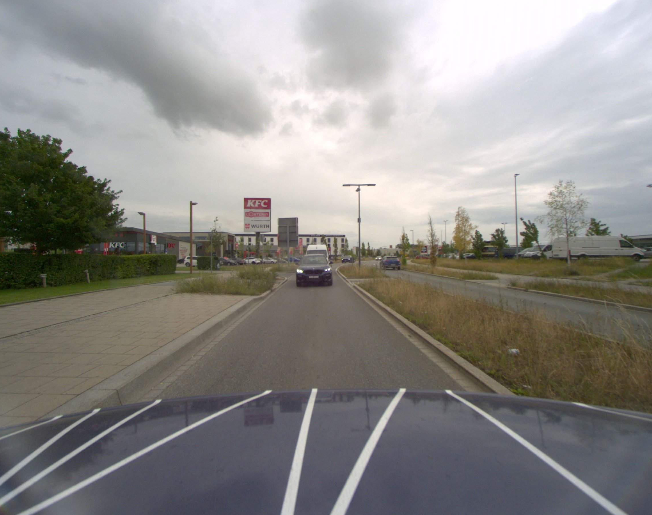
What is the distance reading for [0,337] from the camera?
449 centimetres

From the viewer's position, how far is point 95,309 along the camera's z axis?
22.9 feet

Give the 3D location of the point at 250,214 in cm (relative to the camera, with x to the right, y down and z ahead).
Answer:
(-2355, -1306, 7902)

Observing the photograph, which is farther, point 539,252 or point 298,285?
point 539,252

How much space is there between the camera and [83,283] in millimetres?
11837

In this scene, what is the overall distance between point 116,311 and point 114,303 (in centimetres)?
138

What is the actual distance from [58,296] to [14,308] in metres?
1.92

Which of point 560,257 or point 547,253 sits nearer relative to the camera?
point 560,257

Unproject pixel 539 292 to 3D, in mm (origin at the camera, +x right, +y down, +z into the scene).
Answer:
(8757, 1453, 11113)

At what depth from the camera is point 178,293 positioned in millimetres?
9239

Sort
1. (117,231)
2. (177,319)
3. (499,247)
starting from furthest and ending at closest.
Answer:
(499,247)
(117,231)
(177,319)

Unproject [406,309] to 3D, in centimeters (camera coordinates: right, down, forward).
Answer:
(198, 130, 656)

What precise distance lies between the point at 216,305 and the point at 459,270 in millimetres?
25203

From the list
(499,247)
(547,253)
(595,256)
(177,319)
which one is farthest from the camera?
(499,247)

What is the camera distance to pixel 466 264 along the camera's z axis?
31.1 metres

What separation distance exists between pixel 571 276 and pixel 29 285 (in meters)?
29.0

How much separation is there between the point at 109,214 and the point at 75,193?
5.15 feet

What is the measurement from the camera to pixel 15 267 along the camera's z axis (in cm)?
917

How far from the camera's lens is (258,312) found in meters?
7.84

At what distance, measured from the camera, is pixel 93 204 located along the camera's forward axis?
10.4 m

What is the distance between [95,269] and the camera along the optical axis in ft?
41.5

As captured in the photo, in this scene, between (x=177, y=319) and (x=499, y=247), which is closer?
(x=177, y=319)

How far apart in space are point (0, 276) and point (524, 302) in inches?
729
